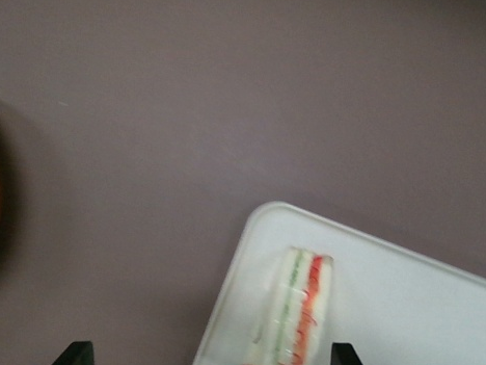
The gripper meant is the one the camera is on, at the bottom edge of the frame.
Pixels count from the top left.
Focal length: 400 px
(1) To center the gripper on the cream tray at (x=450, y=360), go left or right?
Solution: Right, I think.
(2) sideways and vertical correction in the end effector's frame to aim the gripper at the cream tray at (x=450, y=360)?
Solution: Move the gripper 22.6 cm right and 13.6 cm down.
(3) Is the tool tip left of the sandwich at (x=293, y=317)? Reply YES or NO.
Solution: YES
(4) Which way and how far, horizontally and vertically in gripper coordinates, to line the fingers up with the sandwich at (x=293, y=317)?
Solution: The alignment correction needed for the sandwich at (x=293, y=317) in the end effector's frame is 5.6 cm right and 7.0 cm down.
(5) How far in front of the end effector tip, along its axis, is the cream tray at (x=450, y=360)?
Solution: 23.3 cm along the approach axis.
